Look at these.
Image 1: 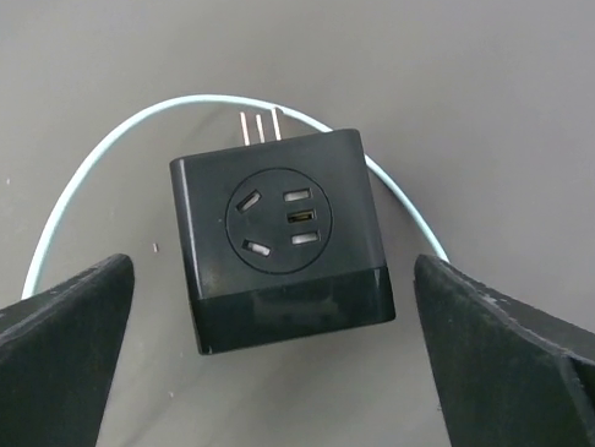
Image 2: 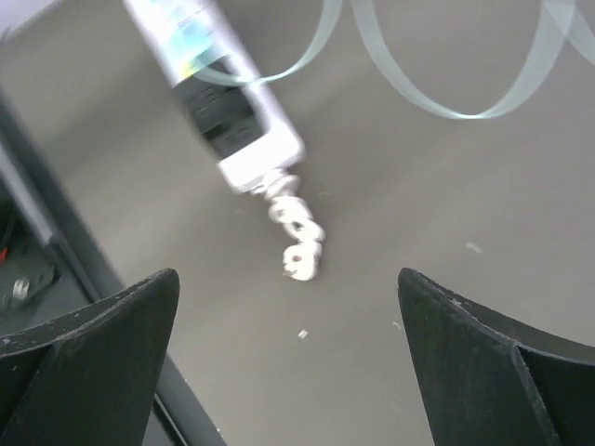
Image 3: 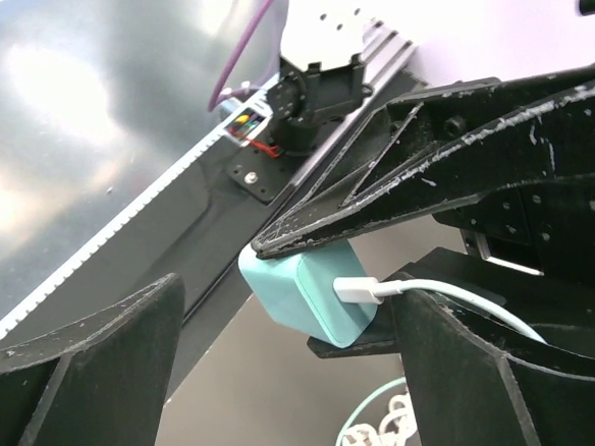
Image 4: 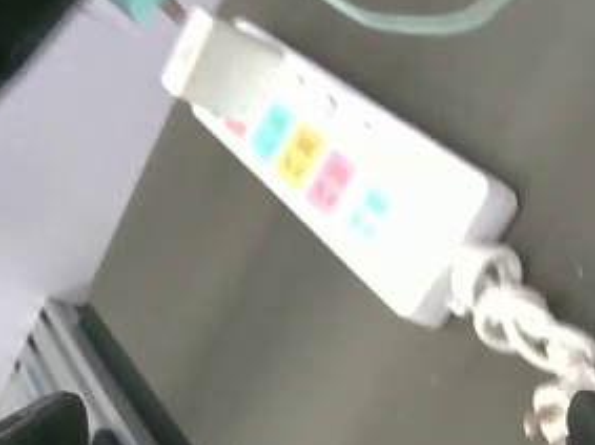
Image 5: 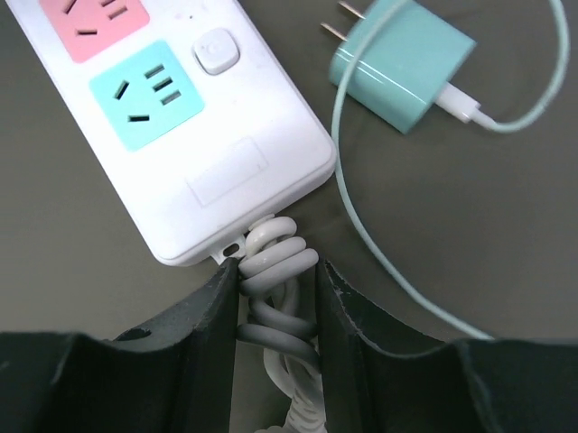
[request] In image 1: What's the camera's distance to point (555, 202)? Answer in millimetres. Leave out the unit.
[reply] 203
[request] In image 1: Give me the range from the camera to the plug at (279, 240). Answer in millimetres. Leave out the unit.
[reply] 137
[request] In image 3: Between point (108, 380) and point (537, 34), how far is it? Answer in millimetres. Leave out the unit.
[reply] 674
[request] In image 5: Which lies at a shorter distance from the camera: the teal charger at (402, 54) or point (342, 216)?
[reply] teal charger at (402, 54)
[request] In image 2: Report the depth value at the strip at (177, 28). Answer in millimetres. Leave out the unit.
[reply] 420
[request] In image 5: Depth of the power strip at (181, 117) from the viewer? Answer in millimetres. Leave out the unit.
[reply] 129
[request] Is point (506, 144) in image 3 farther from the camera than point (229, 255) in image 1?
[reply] No
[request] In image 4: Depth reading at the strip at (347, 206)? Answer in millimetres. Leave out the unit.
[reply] 452
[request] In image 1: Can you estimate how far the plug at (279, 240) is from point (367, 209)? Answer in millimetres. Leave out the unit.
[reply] 27
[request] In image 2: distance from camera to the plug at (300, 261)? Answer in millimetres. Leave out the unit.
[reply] 358
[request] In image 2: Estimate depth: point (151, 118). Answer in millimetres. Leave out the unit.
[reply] 430
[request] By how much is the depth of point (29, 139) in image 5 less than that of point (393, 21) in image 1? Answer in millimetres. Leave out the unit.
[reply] 46
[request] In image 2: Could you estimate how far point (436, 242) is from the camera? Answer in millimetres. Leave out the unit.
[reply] 362
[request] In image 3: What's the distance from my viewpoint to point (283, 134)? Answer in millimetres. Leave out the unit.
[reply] 478
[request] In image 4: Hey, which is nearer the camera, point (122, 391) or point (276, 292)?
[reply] point (276, 292)
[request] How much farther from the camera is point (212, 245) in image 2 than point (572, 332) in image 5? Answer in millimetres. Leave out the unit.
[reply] 232
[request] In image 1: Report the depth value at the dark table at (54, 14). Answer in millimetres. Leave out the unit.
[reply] 204
